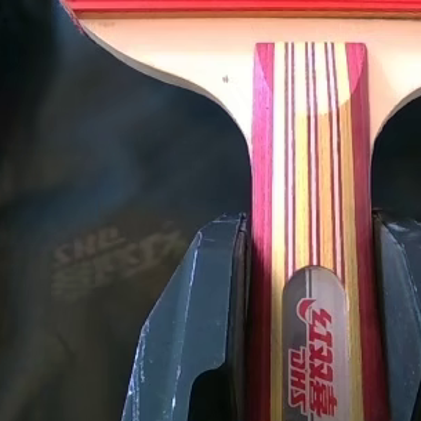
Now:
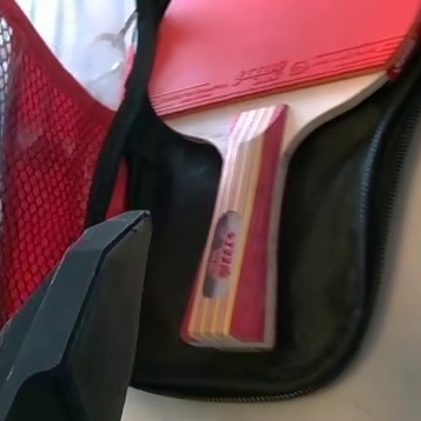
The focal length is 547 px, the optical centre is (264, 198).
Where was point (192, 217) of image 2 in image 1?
[61, 381]
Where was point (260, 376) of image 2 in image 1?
out of view
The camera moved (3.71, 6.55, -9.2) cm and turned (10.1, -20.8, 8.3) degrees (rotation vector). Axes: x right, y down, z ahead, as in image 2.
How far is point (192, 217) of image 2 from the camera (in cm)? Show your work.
Same point in image 1: (61, 381)
Lens distortion: small
Without the rotation = (61, 381) rotated by (-10.1, 20.8, -8.3) degrees = (296, 497)
Shift in y = 497 − 217 = 280 px
Pixels from centre = 497 − 198 = 299 px
Depth = (focal length × move down − pixels from centre × move ahead) / shift = (547 × 6.55 − 299 × (-9.2)) / 280 = (3582.85 − (-2750.8)) / 280 = 6333.65 / 280 = 22.6 cm
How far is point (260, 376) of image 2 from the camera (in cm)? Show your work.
Same point in image 1: out of view, so can't triangulate
Estimated depth ≈ 17.6 cm
